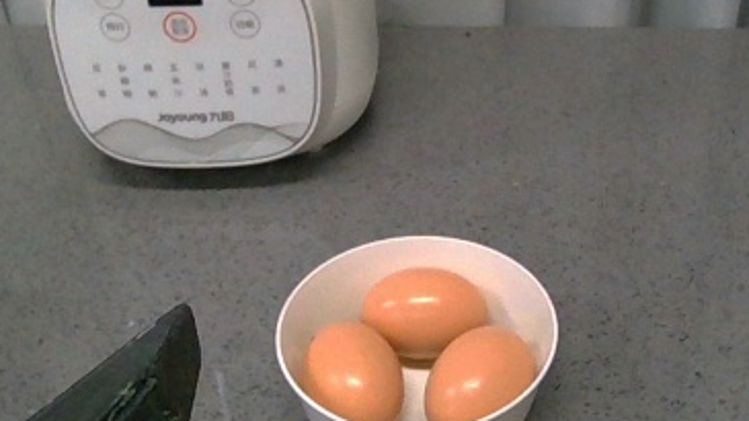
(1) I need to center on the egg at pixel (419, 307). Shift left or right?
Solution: Left, that's it.
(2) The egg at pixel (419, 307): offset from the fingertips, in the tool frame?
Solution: Shift 0.023 m left, 0.179 m down and 0.208 m forward.
